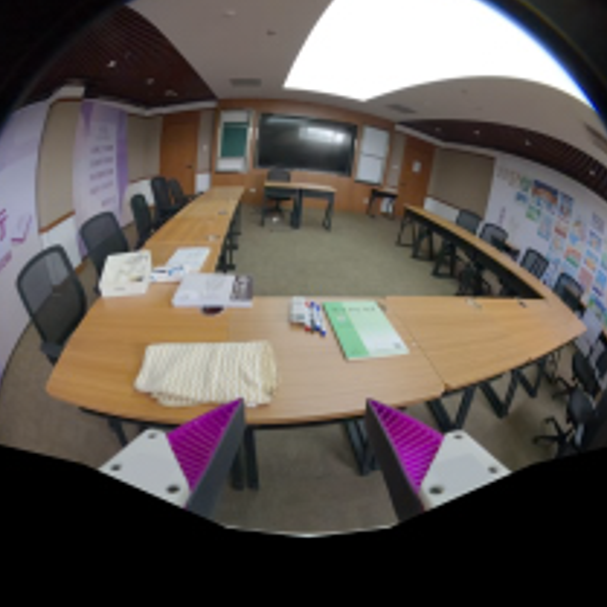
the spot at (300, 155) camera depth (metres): 5.15
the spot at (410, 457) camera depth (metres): 0.08
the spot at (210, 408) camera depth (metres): 0.51
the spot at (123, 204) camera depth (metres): 3.65
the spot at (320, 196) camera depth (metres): 4.19
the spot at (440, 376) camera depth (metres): 0.66
